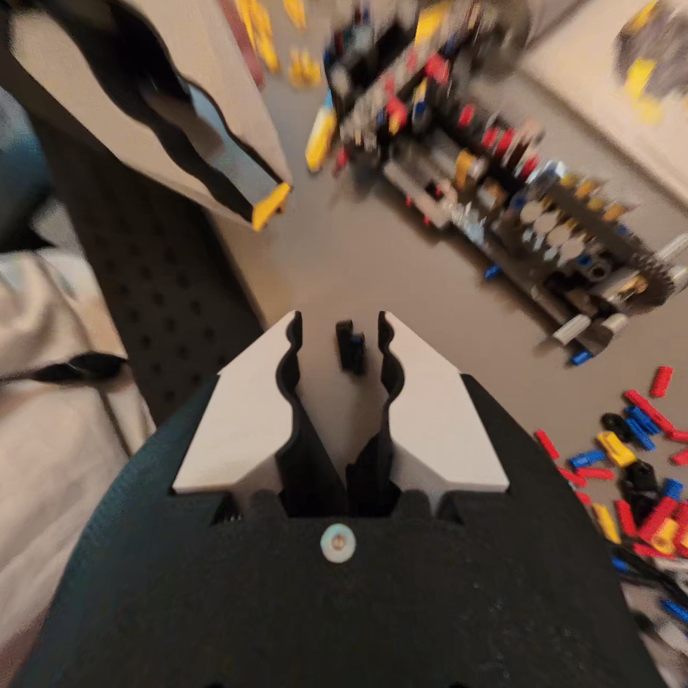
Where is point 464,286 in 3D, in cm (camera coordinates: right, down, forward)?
(7.3, -3.5, 17.5)

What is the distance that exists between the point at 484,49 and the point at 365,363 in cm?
18.8

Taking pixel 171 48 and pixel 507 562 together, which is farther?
pixel 171 48

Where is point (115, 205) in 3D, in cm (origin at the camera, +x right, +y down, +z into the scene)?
(-17.3, -10.5, 21.9)

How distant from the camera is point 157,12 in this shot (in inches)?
3.74

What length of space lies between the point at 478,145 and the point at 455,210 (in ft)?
0.104

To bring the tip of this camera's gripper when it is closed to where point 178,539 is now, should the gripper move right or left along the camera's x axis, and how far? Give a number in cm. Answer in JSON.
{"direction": "left", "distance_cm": 3.0}

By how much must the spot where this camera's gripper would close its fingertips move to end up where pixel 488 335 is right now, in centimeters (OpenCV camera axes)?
(8.6, 1.0, 1.8)

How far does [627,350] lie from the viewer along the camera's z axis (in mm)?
152

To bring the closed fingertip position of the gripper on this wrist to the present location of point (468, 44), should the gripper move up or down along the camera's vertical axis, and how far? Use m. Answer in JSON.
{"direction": "up", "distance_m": 0.150}

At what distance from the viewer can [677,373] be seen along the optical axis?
0.480 ft

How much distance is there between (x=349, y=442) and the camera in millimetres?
185

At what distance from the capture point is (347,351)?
179 mm

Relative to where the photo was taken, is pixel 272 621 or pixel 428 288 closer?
pixel 272 621

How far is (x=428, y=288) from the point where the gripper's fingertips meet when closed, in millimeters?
64

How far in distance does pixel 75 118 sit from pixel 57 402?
17.6 centimetres

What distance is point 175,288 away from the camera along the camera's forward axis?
0.661 ft

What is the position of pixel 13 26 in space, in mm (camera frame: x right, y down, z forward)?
(-118, -114, 103)

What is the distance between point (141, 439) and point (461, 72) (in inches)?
13.68

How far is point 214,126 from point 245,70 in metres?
0.156

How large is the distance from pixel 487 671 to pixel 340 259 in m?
0.188

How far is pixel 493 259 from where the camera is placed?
16.1cm

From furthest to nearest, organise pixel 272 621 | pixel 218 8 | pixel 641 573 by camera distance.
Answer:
pixel 641 573, pixel 218 8, pixel 272 621

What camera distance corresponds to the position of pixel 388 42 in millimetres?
168

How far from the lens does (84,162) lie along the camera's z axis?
0.752 feet

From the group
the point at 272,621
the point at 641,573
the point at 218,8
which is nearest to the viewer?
the point at 272,621

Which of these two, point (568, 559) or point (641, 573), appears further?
point (641, 573)
